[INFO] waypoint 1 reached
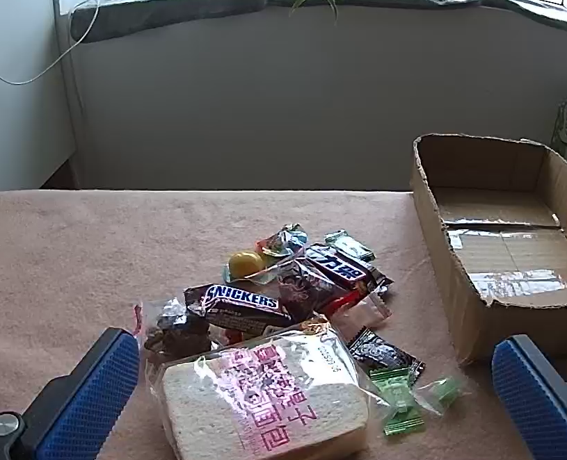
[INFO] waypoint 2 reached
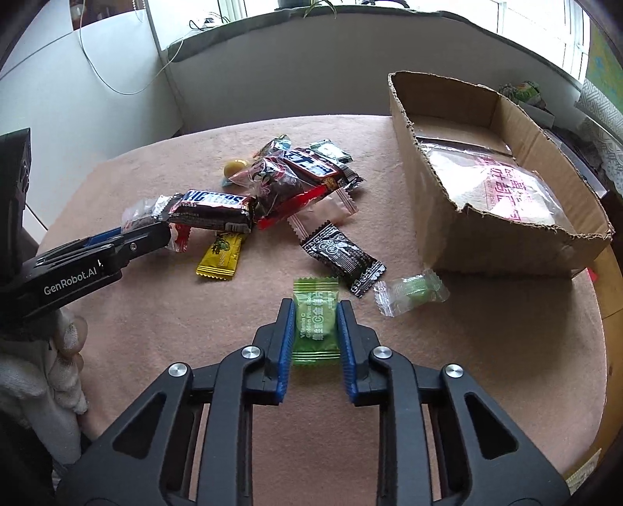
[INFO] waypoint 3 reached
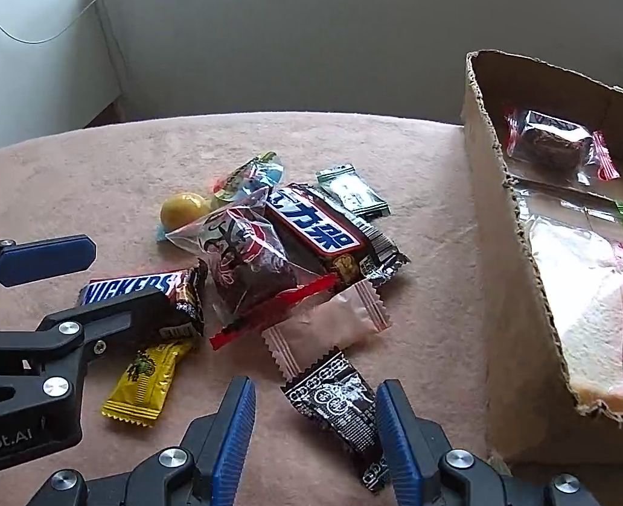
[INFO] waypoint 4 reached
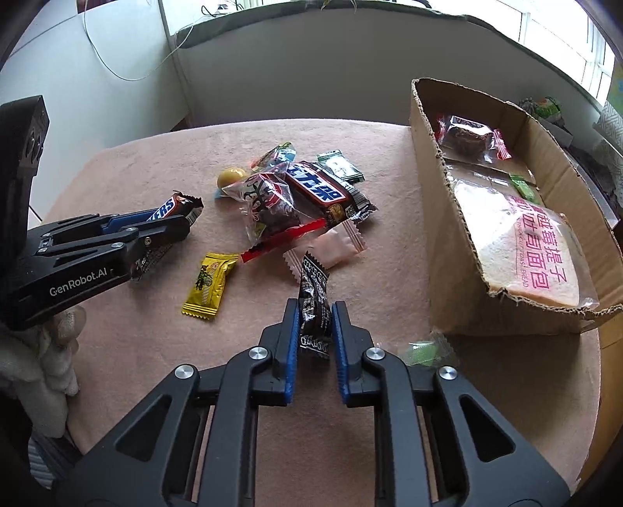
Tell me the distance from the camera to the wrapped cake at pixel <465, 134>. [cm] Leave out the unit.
18.4
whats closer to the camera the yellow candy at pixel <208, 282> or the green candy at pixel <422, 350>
green candy
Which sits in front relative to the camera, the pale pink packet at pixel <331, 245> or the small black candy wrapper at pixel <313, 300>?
small black candy wrapper
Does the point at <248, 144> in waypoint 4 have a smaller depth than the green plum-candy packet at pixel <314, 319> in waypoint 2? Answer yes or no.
no
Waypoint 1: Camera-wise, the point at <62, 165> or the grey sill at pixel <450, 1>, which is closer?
grey sill at pixel <450, 1>
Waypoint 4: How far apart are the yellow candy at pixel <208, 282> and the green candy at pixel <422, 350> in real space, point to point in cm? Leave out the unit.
13.0
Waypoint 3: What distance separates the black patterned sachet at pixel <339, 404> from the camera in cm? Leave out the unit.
12.2
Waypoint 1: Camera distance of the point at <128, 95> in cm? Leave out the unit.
83.6
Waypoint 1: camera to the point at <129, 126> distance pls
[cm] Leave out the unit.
87.5
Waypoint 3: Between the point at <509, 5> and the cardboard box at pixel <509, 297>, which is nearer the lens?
cardboard box at pixel <509, 297>
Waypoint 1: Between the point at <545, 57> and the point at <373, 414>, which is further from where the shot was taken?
point at <545, 57>
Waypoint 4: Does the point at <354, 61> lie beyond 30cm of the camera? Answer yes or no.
yes
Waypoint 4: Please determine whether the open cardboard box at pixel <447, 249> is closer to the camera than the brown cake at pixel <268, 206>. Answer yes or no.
yes
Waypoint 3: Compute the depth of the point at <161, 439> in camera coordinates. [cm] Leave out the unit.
12.2
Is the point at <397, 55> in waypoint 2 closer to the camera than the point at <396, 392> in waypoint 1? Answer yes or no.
no
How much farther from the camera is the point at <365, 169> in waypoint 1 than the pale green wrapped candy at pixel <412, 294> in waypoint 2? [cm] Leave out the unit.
78.4
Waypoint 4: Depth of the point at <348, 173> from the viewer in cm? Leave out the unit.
19.2
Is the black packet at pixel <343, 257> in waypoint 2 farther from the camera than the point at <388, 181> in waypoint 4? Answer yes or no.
no
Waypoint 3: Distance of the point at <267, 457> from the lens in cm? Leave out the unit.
11.7
